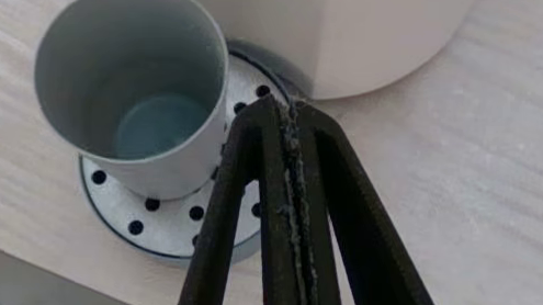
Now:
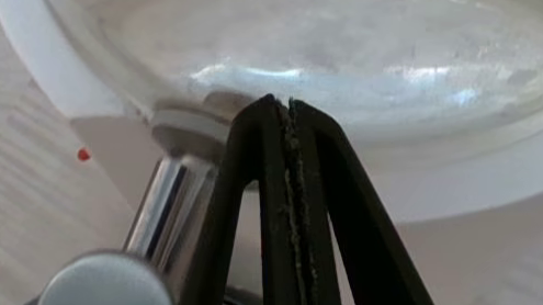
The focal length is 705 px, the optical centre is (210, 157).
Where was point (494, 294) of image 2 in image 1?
[459, 48]
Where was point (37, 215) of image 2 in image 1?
[52, 12]
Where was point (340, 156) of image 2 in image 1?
on the gripper
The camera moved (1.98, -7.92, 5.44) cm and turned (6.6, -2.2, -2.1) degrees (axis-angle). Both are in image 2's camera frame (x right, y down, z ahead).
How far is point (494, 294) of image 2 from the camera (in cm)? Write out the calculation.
In image 1: (459, 48)
Lens distortion: small
Corrected for the turn = (459, 48) rotated by (-6.6, 2.2, 2.1) degrees = (489, 139)
Disparity in y = 139 - 294 = -155 px
Pixels from centre = 139 - 157 = -18 px
Depth = (focal length * move down - pixels from centre * move ahead) / disparity = (705 * (-7.92) - (-18) * 5.44) / (-155) = (-5583.6 - (-97.92)) / (-155) = -5485.68 / (-155) = 35.4 cm
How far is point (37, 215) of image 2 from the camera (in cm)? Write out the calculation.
In image 1: (52, 12)
Lens distortion: small
Corrected for the turn = (52, 12) rotated by (-6.6, 2.2, 2.1) degrees = (86, 91)
Disparity in y = 91 - 215 = -124 px
Pixels from centre = 91 - 157 = -66 px
Depth = (focal length * move down - pixels from centre * move ahead) / disparity = (705 * (-7.92) - (-66) * 5.44) / (-124) = (-5583.6 - (-359.04)) / (-124) = -5224.56 / (-124) = 42.1 cm
